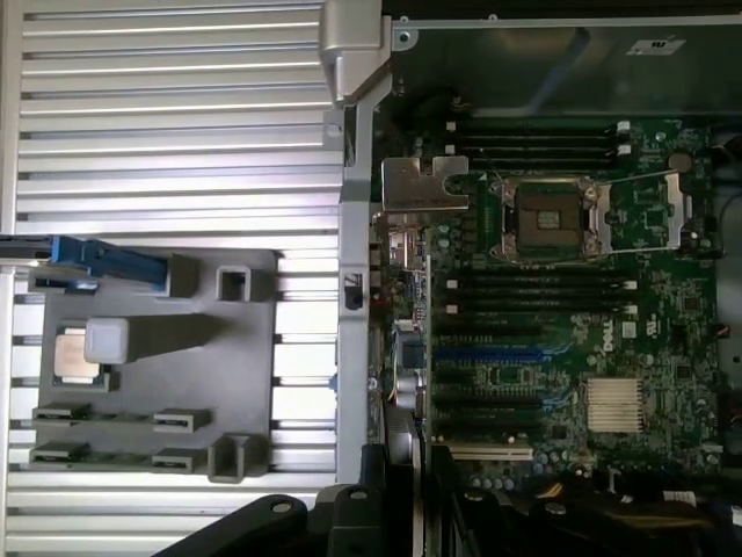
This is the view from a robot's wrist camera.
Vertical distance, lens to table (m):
0.423
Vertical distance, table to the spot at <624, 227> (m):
0.023
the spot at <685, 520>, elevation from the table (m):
0.087
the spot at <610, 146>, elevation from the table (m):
0.029
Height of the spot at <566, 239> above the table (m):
0.026
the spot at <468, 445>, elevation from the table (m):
0.025
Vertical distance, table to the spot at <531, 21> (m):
0.169
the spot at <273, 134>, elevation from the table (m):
0.000
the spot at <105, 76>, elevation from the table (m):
0.000
